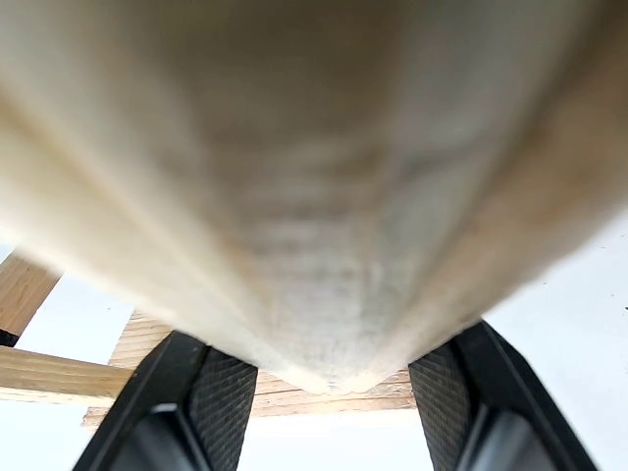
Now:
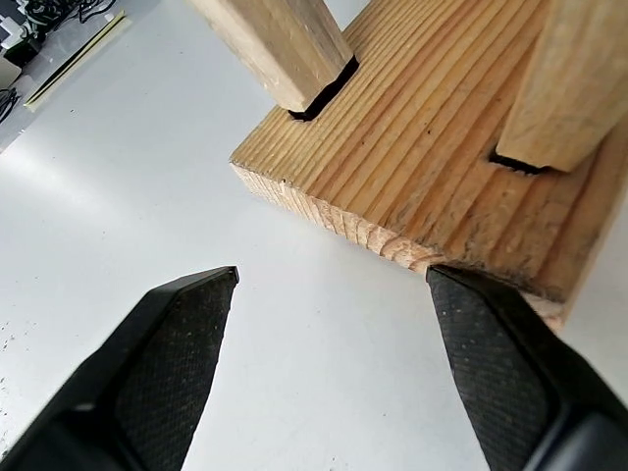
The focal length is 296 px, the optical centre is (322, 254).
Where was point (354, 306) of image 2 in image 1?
out of view
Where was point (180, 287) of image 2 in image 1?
on the gripper
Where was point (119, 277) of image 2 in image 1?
out of view
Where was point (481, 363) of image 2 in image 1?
on the gripper
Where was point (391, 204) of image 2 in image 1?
out of view
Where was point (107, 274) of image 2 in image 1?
out of view
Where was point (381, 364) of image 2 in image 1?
out of view
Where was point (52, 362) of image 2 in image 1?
out of view
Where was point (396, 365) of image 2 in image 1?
out of view
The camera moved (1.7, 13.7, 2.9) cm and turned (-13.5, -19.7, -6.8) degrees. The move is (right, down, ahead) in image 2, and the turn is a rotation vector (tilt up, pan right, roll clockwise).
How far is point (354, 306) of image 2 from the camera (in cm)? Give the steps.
Match in image 1: out of view, so can't triangulate
Estimated depth ≈ 12.4 cm
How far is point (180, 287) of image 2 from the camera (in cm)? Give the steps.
Match in image 1: it moves with the camera, so can't triangulate
Estimated depth ≈ 7.2 cm
